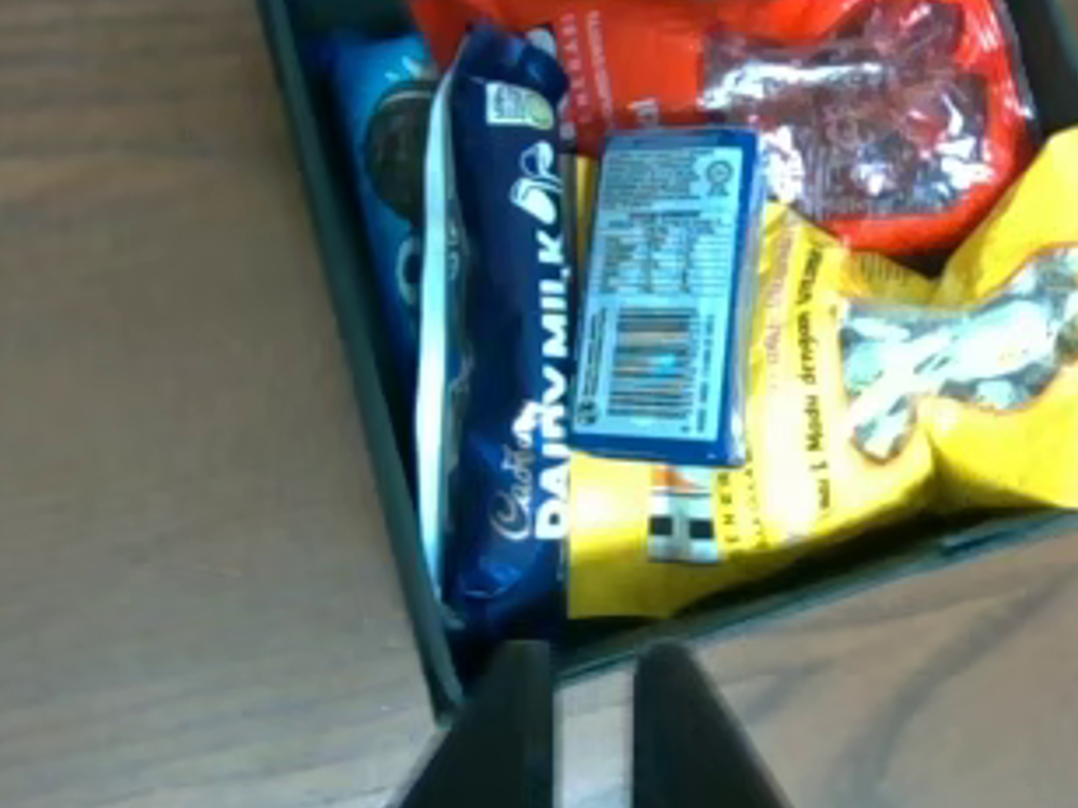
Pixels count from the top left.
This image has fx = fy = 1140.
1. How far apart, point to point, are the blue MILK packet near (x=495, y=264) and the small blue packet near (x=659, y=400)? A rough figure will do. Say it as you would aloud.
fifty-three millimetres
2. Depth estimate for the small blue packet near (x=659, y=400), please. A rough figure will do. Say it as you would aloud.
two hundred fifty millimetres
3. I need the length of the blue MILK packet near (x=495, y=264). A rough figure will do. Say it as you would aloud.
one hundred forty-six millimetres
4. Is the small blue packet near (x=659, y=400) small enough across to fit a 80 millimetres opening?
yep
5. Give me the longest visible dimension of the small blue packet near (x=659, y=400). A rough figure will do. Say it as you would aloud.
seventy-six millimetres
